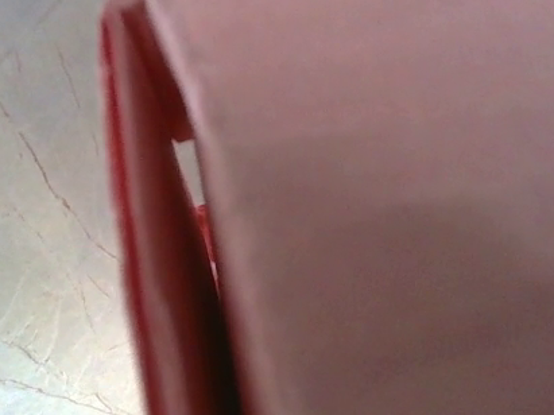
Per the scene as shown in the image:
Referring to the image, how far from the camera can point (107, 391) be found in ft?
0.416

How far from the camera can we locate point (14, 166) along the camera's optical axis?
77mm

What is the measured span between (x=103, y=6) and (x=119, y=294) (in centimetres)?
5.8

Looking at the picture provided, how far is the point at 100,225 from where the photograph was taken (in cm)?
9.4

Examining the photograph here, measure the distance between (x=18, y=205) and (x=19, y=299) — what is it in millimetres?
21

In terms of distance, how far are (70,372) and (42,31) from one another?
0.076m

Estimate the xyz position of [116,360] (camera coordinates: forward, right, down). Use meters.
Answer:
(0.122, -0.038, 0.036)

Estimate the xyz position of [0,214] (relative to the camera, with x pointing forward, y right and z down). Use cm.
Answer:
(7.9, -4.2, 0.1)

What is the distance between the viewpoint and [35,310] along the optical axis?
0.314 ft

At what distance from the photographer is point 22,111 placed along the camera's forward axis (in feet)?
0.238

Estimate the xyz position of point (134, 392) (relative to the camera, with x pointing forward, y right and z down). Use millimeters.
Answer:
(135, -38, 49)

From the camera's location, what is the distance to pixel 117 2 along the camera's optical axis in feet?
0.240

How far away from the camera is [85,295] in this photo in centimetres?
10.2

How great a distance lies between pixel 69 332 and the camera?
105mm

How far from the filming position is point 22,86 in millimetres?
71
